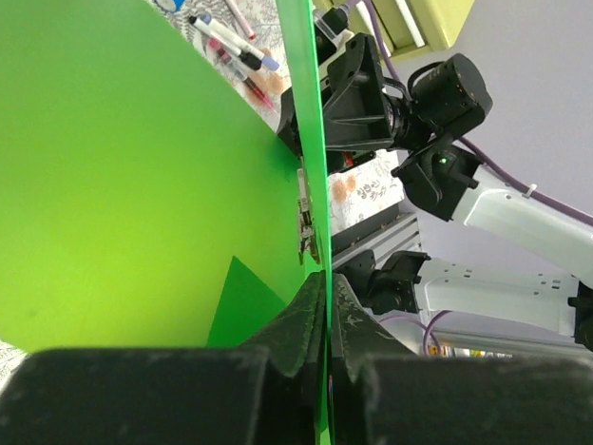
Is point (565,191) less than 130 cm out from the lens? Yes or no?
yes
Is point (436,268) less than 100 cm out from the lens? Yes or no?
yes
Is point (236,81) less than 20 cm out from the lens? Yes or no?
no
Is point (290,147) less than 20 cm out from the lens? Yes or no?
no
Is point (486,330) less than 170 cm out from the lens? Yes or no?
yes
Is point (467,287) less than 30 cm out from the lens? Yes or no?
no
